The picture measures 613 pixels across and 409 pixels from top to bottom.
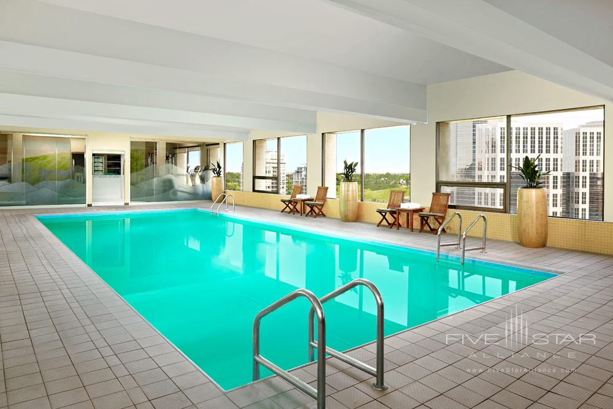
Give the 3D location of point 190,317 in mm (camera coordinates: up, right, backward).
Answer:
(-1165, -1187, -4434)

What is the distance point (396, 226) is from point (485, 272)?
3.47 metres

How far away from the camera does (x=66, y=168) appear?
14.3m

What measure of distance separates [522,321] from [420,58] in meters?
3.98

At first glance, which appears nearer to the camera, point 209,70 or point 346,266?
point 209,70

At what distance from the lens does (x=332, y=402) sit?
7.93ft

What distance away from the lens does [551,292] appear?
470 centimetres

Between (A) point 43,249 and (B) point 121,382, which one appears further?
(A) point 43,249

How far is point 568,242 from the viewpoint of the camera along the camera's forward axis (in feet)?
23.7

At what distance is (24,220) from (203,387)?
34.5ft

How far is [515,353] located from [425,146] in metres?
6.71

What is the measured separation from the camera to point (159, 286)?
18.4 ft

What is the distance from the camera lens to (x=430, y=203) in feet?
30.7

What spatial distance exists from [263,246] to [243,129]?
25.4 feet

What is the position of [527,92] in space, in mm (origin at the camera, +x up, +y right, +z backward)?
(1968, 3898, -7609)

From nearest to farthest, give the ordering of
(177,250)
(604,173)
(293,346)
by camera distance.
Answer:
(293,346) < (604,173) < (177,250)

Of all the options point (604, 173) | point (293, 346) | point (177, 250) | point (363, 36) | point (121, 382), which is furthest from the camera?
point (177, 250)

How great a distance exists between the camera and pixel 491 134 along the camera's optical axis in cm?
838

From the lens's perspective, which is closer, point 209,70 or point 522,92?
point 209,70

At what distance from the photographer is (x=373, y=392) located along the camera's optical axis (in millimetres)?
2527

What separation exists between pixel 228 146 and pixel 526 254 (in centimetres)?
1282

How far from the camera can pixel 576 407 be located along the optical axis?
7.75 ft

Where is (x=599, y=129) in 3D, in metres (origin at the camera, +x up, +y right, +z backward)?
(1.21, 4.71, -6.95)
